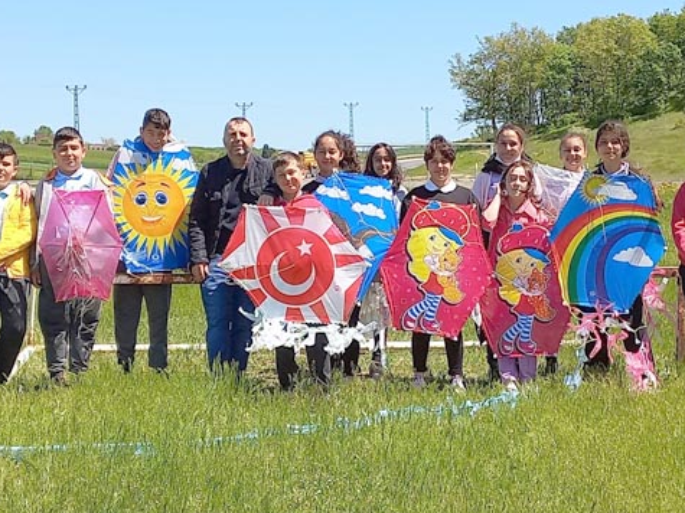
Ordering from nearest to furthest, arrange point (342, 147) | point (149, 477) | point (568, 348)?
point (149, 477) → point (342, 147) → point (568, 348)

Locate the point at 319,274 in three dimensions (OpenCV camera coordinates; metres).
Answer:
(-0.19, 0.15, 8.17)

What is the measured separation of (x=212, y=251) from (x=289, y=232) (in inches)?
33.5

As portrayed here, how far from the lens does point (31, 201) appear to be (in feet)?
26.8

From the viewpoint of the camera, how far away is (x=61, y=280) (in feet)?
26.6

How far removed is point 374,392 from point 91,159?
14.1 meters

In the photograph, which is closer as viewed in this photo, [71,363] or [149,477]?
[149,477]

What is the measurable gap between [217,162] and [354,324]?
6.14ft

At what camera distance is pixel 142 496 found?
5.43 metres

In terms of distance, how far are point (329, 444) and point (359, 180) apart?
9.51ft

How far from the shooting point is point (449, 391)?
8039mm

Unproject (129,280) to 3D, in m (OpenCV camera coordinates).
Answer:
(-1.87, 0.21, 8.64)

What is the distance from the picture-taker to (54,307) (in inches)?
323

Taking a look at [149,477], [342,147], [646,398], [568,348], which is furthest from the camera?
[568,348]

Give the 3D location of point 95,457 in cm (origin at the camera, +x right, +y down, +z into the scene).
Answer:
(-149, 122, 595)

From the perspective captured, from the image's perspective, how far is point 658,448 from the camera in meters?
6.44

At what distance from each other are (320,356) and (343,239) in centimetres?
99

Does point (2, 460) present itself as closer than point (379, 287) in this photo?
Yes

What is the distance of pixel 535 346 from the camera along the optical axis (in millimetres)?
8342

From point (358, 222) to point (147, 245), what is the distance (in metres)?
1.94

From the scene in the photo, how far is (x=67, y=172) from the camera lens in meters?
8.44

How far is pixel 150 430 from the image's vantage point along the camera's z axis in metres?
6.51
